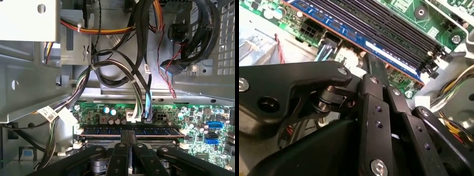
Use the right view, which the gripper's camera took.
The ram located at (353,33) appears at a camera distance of 7.1 inches.
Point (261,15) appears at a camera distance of 7.4 inches.
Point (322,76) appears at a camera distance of 4.1 inches.
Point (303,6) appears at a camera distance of 6.5 inches.
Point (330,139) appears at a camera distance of 3.0 inches.
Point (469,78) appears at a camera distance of 8.3 inches.
